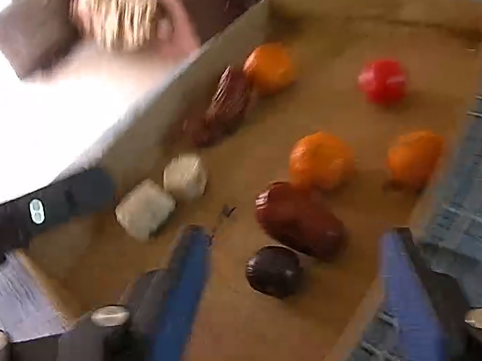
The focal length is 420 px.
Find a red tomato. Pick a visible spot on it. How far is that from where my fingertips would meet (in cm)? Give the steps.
Where the fingertips would meet: at (296, 242), depth ≈ 12.9 cm
Red tomato: at (381, 78), depth ≈ 25.7 cm
Forward = object depth − fingertip depth = 25.7 − 12.9 = 12.8 cm
Right of the fingertips ≈ 5.4 cm
Down from the fingertips ≈ -6.6 cm
Distance = √(forward² + right² + down²) = √(12.8² + 5.4² + (-6.6)²) = 15.4 cm
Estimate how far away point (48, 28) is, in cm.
278.8
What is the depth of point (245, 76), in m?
0.294
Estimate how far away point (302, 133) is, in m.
0.273
